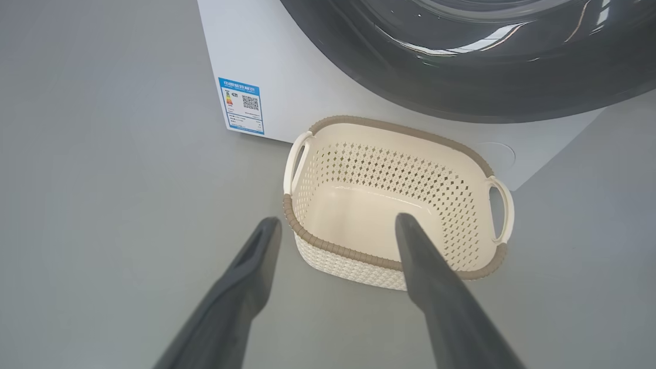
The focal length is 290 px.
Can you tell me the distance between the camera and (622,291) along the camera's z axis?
17.69 inches

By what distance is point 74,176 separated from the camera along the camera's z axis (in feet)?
1.527

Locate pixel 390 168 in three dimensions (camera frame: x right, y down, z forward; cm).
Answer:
(10.7, -2.8, 48.0)

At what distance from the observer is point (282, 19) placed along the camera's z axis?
341 mm

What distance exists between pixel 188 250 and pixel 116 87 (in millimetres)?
407

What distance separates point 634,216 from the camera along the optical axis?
54.9 centimetres

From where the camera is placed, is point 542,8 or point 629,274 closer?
point 542,8

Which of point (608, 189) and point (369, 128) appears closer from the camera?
point (369, 128)

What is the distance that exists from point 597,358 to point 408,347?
29.3 cm

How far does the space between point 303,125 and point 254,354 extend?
0.335 meters

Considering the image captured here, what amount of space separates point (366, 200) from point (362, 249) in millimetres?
92

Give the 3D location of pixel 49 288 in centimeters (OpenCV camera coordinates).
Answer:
(-35.5, 13.3, 37.5)

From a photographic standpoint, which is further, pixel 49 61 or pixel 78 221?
pixel 49 61

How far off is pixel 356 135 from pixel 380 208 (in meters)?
0.143

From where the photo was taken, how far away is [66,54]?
0.617 metres

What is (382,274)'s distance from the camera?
33.4cm

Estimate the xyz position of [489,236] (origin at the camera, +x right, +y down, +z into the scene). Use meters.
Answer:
(0.214, 0.069, 0.365)

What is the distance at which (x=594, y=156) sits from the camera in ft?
2.119

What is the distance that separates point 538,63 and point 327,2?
0.234m

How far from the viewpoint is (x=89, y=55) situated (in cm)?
62.7

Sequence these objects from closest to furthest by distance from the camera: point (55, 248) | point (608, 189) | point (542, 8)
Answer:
point (542, 8) → point (55, 248) → point (608, 189)

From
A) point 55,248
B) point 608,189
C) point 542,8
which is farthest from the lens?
point 608,189

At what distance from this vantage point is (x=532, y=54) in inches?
10.90
